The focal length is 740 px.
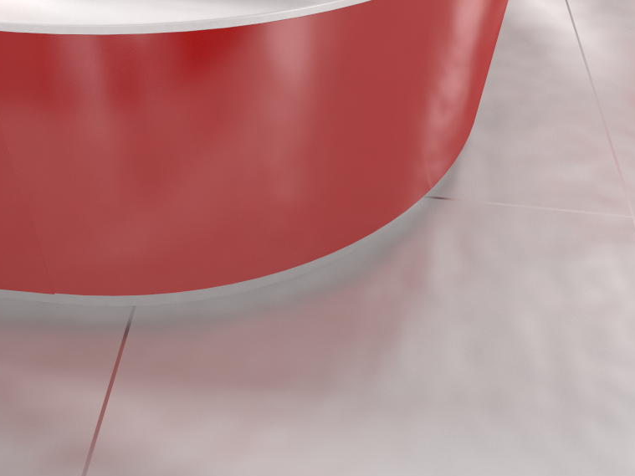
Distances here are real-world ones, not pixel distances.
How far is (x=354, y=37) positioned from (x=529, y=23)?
1.90 meters

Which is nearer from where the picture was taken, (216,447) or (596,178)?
(216,447)

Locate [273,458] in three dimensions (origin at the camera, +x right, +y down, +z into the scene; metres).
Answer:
(-0.10, 0.52, 1.75)

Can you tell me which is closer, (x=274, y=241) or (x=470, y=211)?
(x=274, y=241)

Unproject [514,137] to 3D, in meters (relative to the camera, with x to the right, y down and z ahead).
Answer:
(0.71, -0.36, 2.65)

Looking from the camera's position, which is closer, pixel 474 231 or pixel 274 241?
pixel 274 241

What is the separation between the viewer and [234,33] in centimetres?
144

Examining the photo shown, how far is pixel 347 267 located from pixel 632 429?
872mm

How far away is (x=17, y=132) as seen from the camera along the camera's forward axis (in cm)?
154

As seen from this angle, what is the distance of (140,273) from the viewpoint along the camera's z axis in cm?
187

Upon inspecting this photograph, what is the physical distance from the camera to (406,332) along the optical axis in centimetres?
203

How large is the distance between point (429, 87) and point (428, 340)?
67 centimetres

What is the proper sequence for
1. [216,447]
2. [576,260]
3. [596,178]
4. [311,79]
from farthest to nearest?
[596,178], [576,260], [216,447], [311,79]

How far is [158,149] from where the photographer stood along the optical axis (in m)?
1.60

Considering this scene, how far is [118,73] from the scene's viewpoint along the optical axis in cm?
145

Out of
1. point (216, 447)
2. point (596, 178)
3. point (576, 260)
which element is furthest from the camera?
point (596, 178)

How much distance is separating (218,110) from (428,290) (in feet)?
2.91

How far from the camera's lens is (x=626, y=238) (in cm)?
234

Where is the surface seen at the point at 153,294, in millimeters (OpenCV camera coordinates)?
(-428, 147, 1939)

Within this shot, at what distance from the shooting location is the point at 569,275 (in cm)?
221

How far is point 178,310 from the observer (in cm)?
203

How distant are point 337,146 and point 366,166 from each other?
0.14m

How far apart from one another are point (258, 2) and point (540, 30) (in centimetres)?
206
